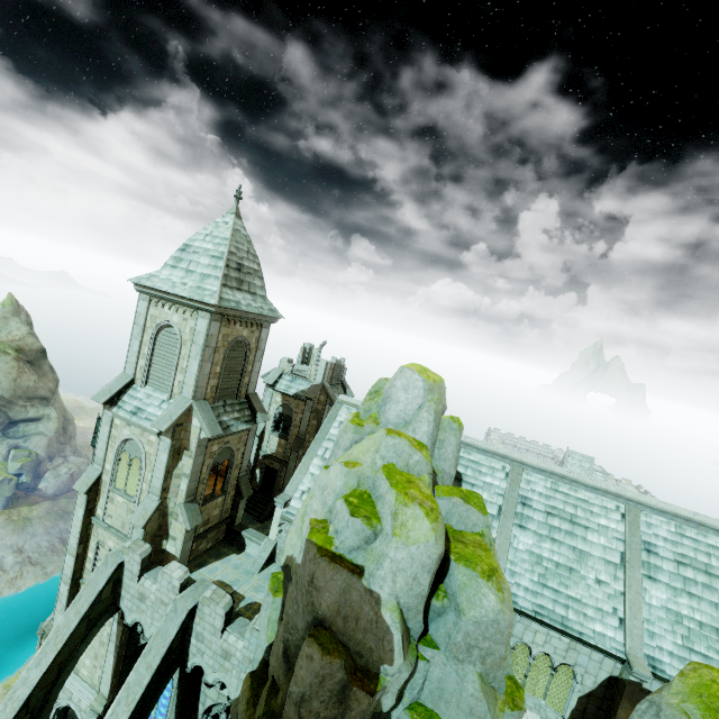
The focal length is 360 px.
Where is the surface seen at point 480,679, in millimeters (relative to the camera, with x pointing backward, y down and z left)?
(-9664, 8592, -3247)

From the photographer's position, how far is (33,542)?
49875 mm

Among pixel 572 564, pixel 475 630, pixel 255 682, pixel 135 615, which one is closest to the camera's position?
pixel 475 630

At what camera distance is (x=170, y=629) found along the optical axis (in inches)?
569

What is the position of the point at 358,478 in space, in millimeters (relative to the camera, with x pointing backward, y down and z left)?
(-11250, 3709, 18)

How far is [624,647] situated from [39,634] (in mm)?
37484

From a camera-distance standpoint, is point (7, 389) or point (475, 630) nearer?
point (475, 630)

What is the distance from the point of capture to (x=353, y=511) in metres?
9.94

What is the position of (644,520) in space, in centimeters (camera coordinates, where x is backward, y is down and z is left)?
(-1914, 858, -1516)

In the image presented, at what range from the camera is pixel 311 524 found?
1095cm

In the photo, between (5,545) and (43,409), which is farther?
(43,409)

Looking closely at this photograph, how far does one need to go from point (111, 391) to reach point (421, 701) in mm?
18346

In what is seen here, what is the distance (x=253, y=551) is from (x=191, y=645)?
635 cm

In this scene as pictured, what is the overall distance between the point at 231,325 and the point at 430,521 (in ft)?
46.3

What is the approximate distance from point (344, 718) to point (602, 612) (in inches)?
584

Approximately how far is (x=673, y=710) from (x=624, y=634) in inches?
393

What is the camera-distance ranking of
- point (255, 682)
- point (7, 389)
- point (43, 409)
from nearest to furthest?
point (255, 682) < point (7, 389) < point (43, 409)

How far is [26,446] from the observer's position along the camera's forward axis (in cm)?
5644

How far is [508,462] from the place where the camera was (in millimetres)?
21703

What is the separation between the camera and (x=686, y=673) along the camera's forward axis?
9.02 meters

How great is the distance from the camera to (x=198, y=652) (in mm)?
14992

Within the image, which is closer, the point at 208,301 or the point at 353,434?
the point at 353,434

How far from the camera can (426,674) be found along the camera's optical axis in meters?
9.85
